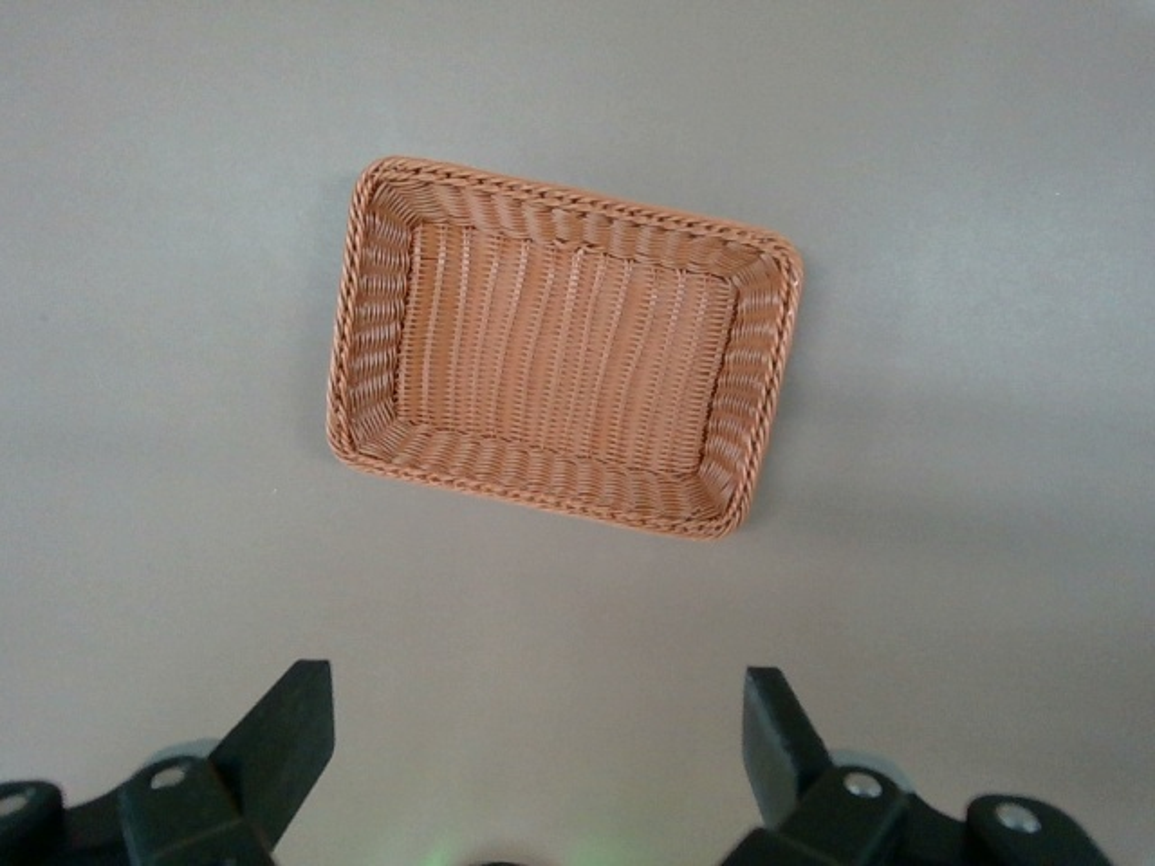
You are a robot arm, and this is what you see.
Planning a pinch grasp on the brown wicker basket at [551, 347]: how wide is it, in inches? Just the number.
9.6
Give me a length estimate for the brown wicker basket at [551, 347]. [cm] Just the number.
34.5
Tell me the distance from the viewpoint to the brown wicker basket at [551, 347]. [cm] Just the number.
59.7
